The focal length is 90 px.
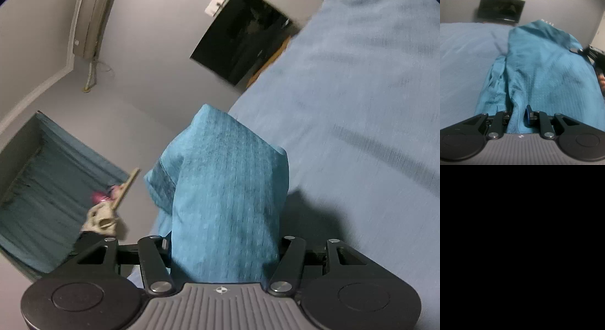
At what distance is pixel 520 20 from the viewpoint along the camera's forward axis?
6.109ft

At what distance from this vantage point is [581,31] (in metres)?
2.094

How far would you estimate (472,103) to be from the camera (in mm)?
193

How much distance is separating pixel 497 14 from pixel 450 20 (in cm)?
128.1

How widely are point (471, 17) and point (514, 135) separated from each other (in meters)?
2.510

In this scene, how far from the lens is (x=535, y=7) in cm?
167.2

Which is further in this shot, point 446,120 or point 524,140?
point 446,120

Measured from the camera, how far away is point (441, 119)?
0.129m

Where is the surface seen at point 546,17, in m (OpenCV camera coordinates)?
(0.597, -1.583, 1.858)

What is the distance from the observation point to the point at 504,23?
5.729 feet

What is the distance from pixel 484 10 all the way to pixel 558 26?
72.08 inches

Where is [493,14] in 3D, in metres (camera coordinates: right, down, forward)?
(-0.606, -1.476, 1.565)

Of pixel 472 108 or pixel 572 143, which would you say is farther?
pixel 472 108

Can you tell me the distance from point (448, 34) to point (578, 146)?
2.532ft

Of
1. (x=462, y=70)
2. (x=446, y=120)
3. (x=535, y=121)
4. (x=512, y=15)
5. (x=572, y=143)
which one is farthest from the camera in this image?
(x=512, y=15)

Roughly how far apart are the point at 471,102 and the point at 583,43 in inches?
128.87

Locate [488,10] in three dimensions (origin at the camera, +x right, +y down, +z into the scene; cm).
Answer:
(-70.6, -156.4, 147.4)

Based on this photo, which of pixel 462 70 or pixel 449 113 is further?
pixel 462 70

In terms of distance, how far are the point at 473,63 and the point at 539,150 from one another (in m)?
0.341

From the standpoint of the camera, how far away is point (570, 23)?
195.5 cm

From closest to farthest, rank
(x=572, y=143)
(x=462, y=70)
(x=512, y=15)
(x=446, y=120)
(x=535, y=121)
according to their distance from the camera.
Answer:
(x=572, y=143) < (x=535, y=121) < (x=446, y=120) < (x=462, y=70) < (x=512, y=15)

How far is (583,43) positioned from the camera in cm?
237.8

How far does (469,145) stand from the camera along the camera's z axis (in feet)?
0.142
